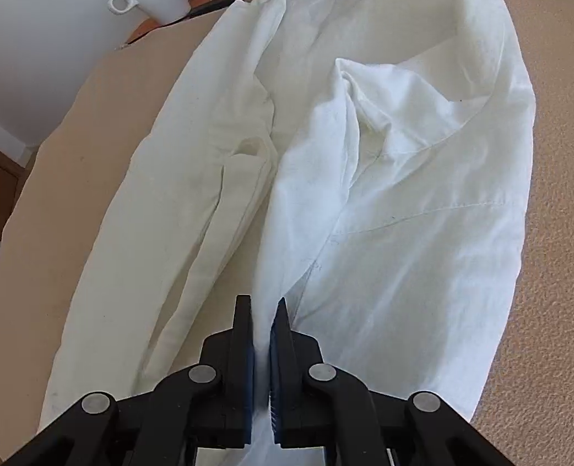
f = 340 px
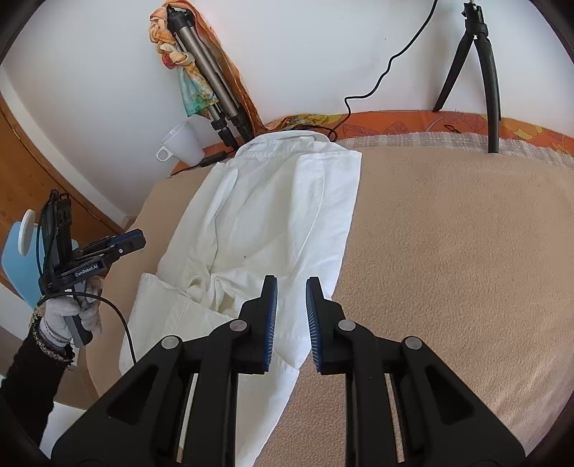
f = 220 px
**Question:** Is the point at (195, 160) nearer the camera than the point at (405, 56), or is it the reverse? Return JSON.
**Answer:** {"estimate": "point at (405, 56)"}

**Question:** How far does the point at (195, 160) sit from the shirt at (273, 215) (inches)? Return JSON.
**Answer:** {"estimate_in": 13.2}

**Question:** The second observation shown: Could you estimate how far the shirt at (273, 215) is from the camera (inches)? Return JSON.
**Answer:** {"estimate_in": 9.9}

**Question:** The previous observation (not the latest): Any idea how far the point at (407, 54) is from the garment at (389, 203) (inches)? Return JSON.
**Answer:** {"estimate_in": 4.4}

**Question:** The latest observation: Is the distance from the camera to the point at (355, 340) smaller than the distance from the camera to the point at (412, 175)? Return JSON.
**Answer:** {"estimate": true}

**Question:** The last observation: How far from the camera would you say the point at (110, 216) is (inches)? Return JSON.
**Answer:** {"estimate_in": 47.5}

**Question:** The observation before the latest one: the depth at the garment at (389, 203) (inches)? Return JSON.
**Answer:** {"estimate_in": 5.2}

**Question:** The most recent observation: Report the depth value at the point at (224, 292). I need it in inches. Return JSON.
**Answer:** {"estimate_in": 8.7}

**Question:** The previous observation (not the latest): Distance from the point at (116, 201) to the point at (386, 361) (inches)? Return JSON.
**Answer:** {"estimate_in": 8.0}

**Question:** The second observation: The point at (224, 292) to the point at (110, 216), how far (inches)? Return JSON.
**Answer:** {"estimate_in": 61.8}

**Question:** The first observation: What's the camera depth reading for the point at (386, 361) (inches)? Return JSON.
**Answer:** {"estimate_in": 4.2}

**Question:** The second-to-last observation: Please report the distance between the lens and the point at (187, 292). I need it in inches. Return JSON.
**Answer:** {"estimate_in": 6.2}

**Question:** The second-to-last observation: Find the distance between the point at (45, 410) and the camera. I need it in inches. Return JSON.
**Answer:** {"estimate_in": 6.7}

